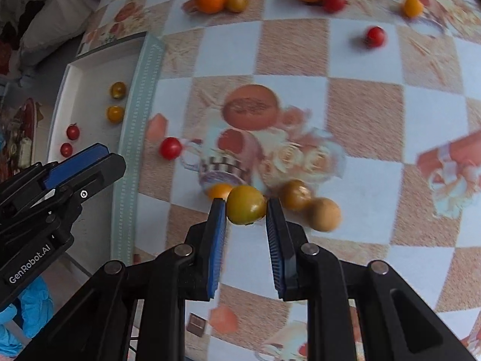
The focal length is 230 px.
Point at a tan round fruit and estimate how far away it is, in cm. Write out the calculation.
Pixel: (324, 214)
Opposite edges: (315, 230), (330, 199)
Span in pixels = sqrt((330 - 315)**2 + (230 - 199)**2) = 34 px
Physical span ~ 2.3 cm
Depth = focal length * physical span / span in pixels = 230 * 2.3 / 34 = 15.6 cm
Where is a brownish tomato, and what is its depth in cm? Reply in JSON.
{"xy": [295, 195], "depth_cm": 15.7}
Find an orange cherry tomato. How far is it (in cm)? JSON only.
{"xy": [219, 190], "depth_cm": 19.1}
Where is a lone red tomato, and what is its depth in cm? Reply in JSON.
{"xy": [375, 36], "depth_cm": 15.3}
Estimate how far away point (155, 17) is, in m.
0.27
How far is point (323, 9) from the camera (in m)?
0.19
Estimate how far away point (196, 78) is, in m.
0.23
